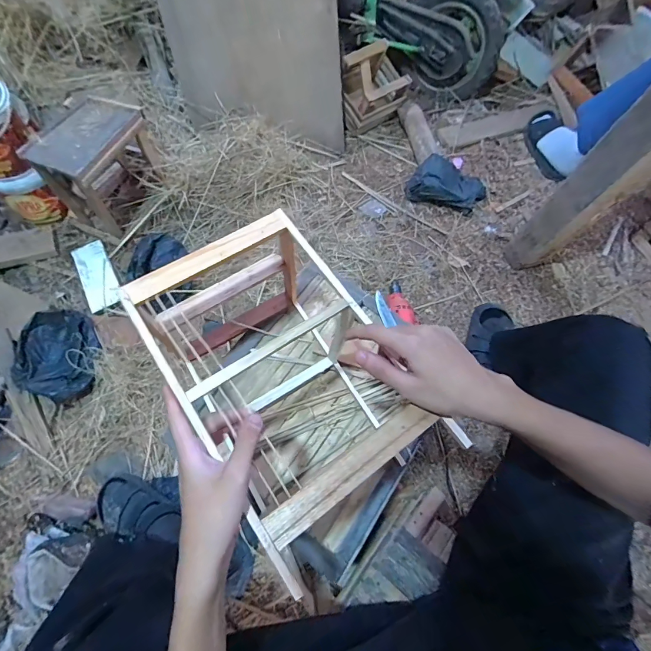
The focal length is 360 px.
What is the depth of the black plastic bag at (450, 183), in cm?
120.1
